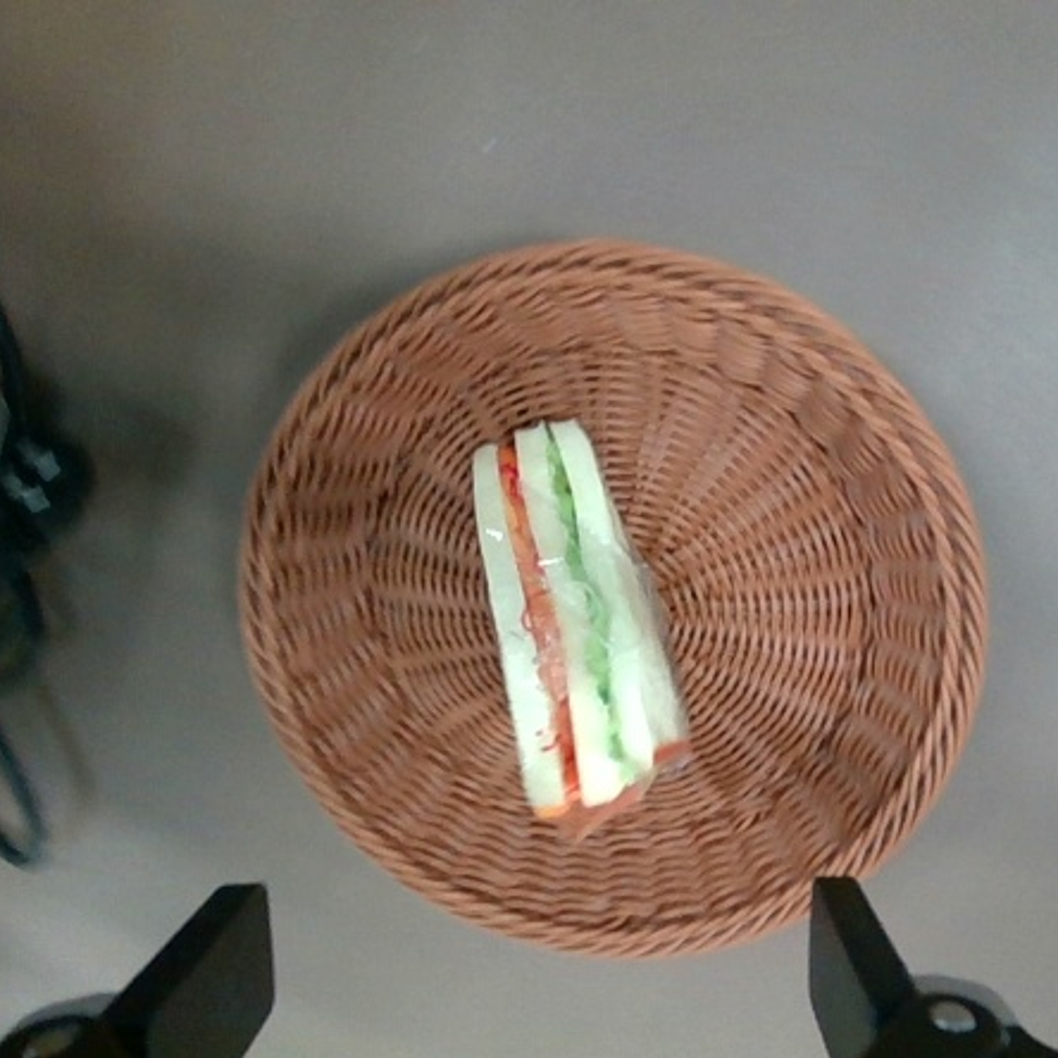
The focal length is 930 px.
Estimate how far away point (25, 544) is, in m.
0.406
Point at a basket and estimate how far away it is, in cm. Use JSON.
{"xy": [854, 618], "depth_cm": 39.3}
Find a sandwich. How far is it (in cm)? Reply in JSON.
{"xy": [575, 623], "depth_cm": 32.7}
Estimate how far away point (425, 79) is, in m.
0.356
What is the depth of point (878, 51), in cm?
33.9
